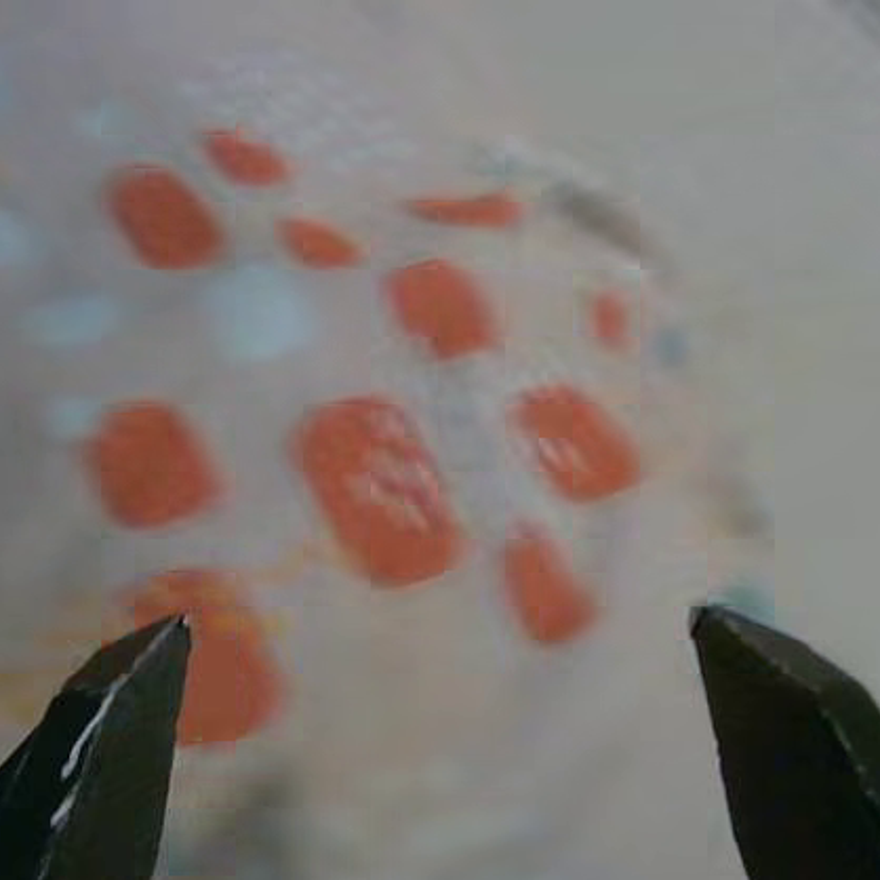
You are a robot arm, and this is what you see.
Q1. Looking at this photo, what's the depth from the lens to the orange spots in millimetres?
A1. It's about 191 mm away.

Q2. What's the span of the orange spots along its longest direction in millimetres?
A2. It measures roughly 45 mm.

